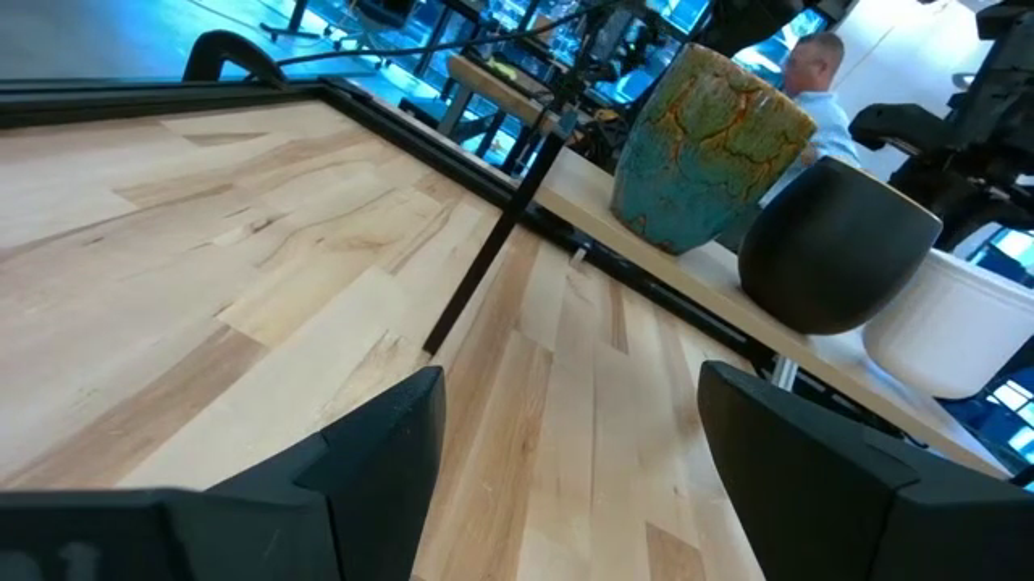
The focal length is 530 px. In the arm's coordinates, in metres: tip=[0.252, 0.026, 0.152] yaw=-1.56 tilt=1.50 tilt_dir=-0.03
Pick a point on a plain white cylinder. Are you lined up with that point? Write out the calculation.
Plain white cylinder: at (954, 325)
Going straight down, the gripper lands: below the image
Error right in the image: about 0.304 m
Error up in the image: about 0.230 m
Image right, in the arm's axes = (cos(yaw), sin(yaw)) = (cos(-1.56), sin(-1.56)) = (0.011, -1.000)
Image up, in the arm's axes = (-sin(yaw), cos(yaw)) = (1.000, 0.011)
Move = error right * image right + error up * image up = 0.304 * (0.011, -1.000) + 0.230 * (1.000, 0.011) = (0.233, -0.301) m
New position = tip + move = (0.252, 0.026) + (0.233, -0.301) = (0.485, -0.275) m
Length of the move = sqrt(0.233^2 + (-0.301)^2) = 0.381 m
Lined up (within 0.02 m)? 0.381 >= 0.02, so no
